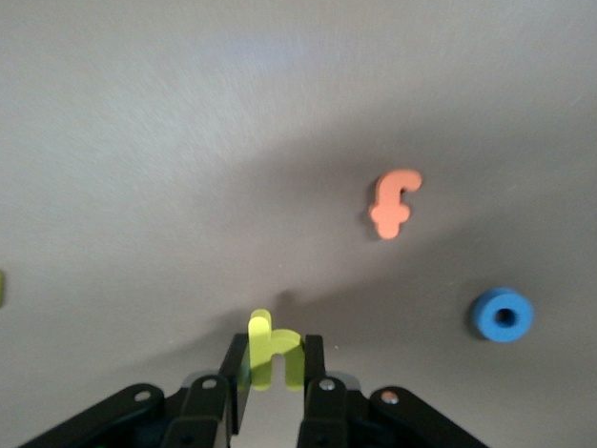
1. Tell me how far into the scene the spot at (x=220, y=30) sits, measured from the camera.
0.157m
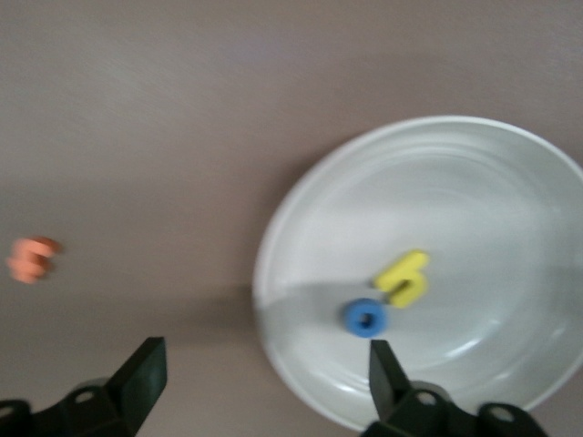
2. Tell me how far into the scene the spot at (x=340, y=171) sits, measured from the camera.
0.190m
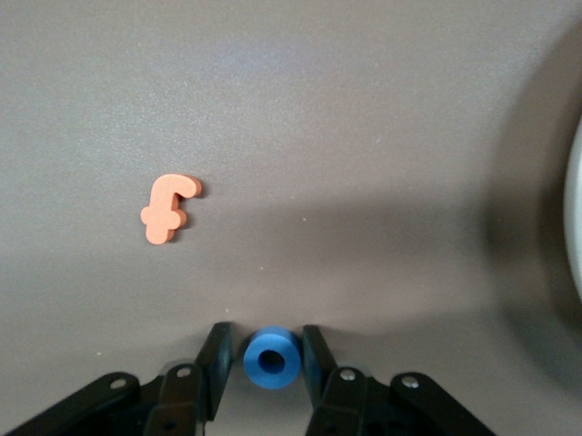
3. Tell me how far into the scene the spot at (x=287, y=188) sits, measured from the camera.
0.147m
